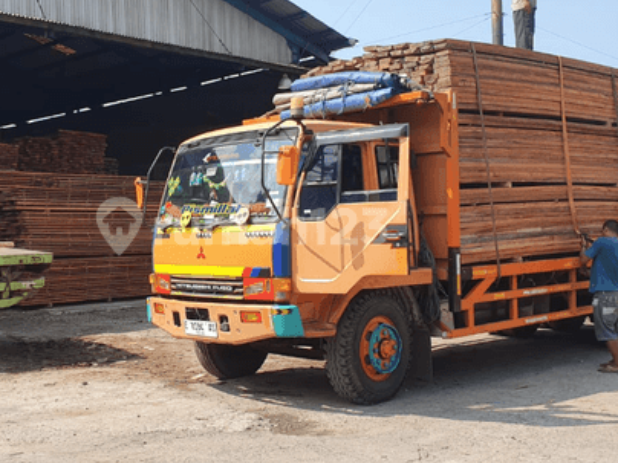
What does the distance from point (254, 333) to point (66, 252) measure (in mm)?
8532

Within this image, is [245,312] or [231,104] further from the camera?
[231,104]

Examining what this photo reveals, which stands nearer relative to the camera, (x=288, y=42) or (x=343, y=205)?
(x=343, y=205)

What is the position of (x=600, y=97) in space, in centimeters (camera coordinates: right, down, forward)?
(348, -162, 1062)

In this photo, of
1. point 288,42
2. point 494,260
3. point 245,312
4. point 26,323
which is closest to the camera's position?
point 245,312

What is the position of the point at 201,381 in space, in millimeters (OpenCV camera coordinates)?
(-1130, 1570, 8957)

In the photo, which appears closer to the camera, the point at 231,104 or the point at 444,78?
the point at 444,78

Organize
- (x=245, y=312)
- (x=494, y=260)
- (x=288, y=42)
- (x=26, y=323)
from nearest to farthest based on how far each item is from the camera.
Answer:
1. (x=245, y=312)
2. (x=494, y=260)
3. (x=26, y=323)
4. (x=288, y=42)

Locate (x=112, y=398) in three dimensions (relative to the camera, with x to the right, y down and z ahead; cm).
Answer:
(-184, 157, 797)

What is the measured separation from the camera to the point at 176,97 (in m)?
22.8

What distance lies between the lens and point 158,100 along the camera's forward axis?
2337cm

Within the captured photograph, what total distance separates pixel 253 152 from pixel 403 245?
1589 millimetres

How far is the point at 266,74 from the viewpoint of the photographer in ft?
65.8

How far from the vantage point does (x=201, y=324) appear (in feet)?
25.4

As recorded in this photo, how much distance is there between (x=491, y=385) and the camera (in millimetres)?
8829

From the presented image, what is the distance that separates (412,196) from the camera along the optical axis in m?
7.98

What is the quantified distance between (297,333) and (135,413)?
1.55 meters

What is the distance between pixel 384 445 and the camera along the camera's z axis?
6.31 m

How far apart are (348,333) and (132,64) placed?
1403 cm

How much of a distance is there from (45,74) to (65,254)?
7.90 meters

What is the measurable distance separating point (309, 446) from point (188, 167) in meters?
3.26

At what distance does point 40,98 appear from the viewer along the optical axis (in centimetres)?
2403

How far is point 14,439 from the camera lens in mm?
6344
